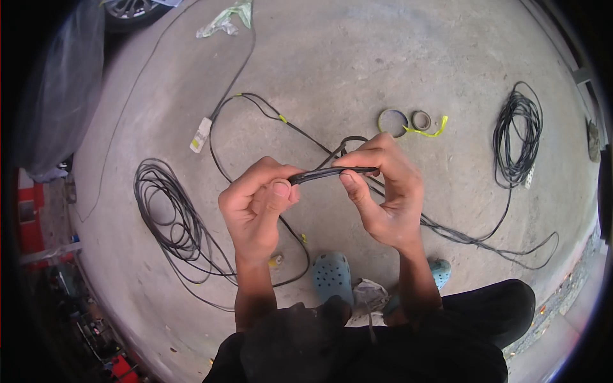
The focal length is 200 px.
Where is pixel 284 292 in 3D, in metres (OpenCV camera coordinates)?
(-0.095, 0.333, 0.614)

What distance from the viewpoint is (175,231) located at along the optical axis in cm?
62.4

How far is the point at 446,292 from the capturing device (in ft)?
1.74

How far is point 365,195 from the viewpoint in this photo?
18.3cm

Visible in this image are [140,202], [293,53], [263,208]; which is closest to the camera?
[263,208]

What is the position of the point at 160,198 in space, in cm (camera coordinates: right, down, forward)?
(-59.9, 1.1, 61.0)

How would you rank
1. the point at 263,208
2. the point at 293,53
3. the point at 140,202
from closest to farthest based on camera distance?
the point at 263,208
the point at 293,53
the point at 140,202

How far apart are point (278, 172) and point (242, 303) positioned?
0.870 ft

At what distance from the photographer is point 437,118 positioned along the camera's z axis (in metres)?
0.43

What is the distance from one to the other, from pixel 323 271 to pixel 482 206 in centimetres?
55.0

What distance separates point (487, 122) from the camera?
0.39 metres

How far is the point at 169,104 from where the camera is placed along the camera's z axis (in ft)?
1.84

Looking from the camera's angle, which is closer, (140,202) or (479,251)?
(479,251)

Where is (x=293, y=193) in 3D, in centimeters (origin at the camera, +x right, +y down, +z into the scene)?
(-1.8, -0.1, 18.9)

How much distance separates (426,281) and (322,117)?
0.45m

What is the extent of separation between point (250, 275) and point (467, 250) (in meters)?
0.66

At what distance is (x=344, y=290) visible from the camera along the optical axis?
514mm

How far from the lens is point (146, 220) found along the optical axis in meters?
0.65

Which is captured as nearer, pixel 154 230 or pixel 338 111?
pixel 338 111

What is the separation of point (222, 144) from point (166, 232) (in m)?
0.46

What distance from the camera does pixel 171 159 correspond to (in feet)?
1.94

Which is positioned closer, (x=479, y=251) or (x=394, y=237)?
(x=394, y=237)

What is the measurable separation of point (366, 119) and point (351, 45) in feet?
0.78
